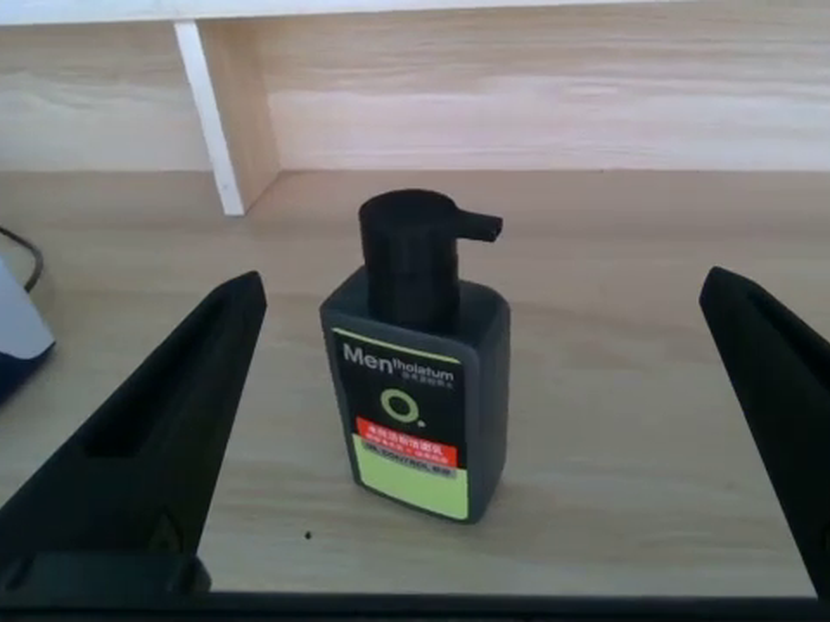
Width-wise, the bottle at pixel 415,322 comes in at 3 inches.
